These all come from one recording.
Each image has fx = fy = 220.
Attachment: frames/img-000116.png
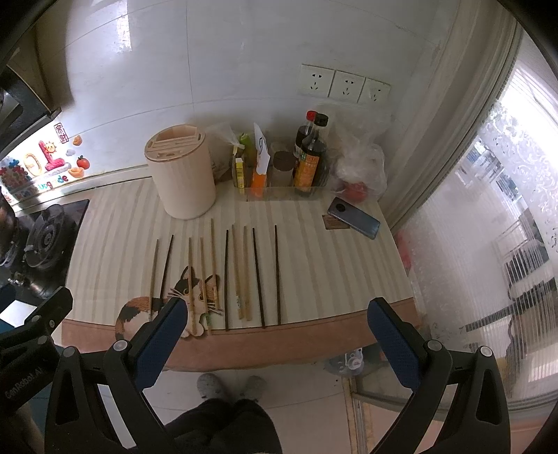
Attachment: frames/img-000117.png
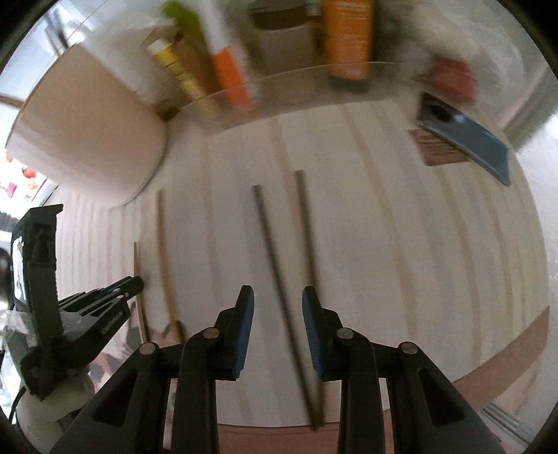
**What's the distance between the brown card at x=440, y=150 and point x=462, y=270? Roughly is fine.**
around 13 centimeters

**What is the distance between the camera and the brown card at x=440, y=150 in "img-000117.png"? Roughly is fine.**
around 18 centimeters

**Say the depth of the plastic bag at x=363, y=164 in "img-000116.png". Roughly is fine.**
around 55 centimeters

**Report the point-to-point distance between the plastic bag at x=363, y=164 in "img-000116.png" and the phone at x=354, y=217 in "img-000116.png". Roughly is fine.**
around 16 centimeters

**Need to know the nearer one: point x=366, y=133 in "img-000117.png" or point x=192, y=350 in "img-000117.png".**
point x=192, y=350 in "img-000117.png"

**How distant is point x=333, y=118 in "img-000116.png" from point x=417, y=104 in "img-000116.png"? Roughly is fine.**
around 26 centimeters

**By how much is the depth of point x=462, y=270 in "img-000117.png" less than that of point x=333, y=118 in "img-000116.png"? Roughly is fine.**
40 centimeters

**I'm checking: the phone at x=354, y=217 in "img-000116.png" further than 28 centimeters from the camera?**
yes

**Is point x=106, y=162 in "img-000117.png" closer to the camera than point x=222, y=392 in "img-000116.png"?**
yes

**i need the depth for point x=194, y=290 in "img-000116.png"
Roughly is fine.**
around 46 centimeters

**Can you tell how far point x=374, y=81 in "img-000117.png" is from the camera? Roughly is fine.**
around 18 centimeters

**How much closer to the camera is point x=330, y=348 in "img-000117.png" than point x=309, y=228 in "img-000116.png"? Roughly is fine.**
52 centimeters

